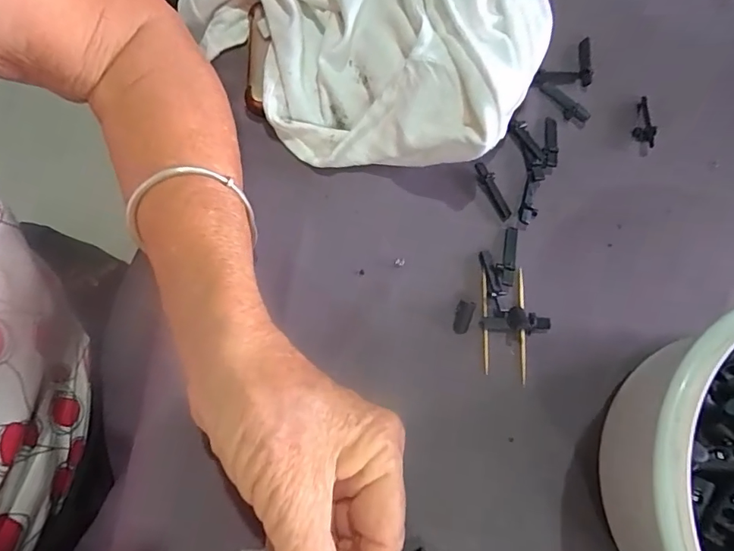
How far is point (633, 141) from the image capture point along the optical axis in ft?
0.911

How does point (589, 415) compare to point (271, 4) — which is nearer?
point (589, 415)

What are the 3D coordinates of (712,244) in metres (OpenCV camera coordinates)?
(0.198, -0.018, 0.266)

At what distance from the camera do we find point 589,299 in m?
0.252

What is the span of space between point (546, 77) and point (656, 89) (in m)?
0.069

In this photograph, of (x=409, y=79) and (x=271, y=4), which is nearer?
(x=409, y=79)

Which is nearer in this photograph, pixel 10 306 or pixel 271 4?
pixel 10 306

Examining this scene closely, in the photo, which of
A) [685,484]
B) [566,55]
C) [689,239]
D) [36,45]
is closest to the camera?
[685,484]

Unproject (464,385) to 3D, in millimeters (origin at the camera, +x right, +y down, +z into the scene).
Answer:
(51, 57, 241)

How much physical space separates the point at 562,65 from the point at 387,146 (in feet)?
0.433

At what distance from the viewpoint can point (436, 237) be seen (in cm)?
26.1

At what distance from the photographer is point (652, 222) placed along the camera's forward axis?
26.6 cm

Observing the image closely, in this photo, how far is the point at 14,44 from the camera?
0.637 ft

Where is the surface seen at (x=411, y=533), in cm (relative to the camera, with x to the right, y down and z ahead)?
(2.1, 12.2, 22.0)

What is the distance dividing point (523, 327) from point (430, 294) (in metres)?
0.052

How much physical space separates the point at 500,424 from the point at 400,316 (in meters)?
0.075

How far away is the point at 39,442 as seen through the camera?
27.2 centimetres

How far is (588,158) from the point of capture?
274 millimetres

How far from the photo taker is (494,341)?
0.809 ft

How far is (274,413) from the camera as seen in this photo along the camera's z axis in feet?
0.535

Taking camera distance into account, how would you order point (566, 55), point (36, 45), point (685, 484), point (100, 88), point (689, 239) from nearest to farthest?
point (685, 484), point (36, 45), point (100, 88), point (689, 239), point (566, 55)

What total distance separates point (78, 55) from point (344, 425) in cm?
20.4

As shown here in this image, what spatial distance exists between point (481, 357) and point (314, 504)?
122 millimetres
